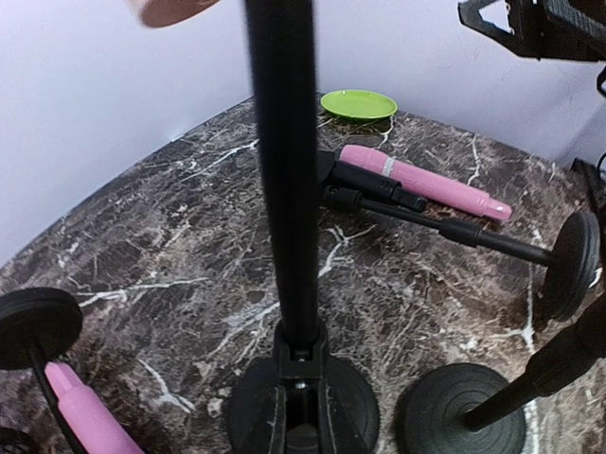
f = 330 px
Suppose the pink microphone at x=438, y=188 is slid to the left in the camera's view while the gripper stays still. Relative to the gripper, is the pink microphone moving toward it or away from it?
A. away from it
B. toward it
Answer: B. toward it
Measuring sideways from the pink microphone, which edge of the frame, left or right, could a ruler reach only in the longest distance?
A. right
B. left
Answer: B. left
